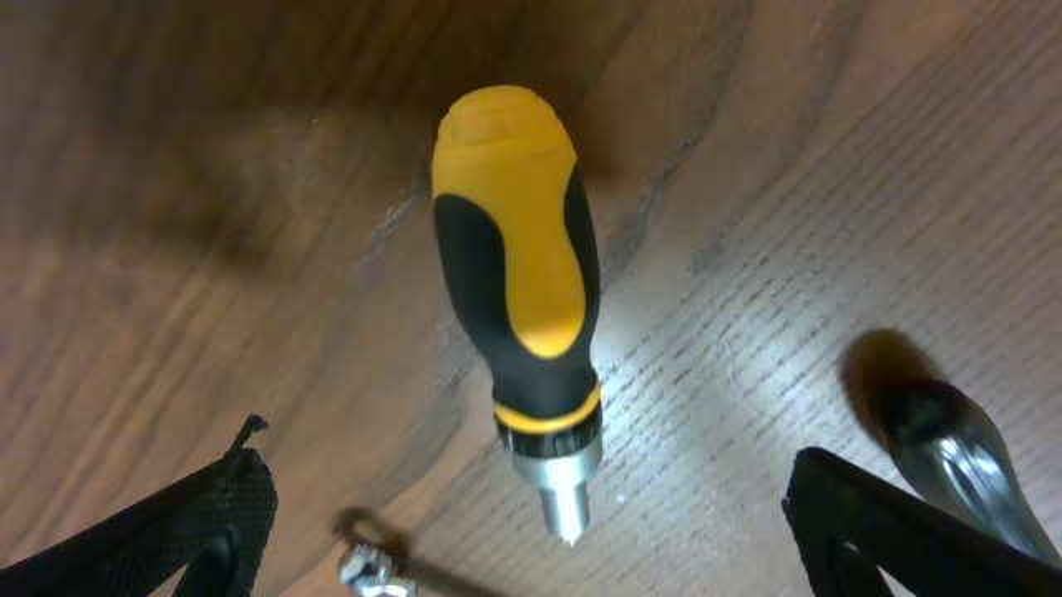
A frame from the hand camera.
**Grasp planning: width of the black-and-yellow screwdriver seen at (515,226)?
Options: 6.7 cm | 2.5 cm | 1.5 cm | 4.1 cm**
2.5 cm

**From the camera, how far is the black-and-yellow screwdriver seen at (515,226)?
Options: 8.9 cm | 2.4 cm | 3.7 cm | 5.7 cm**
8.9 cm

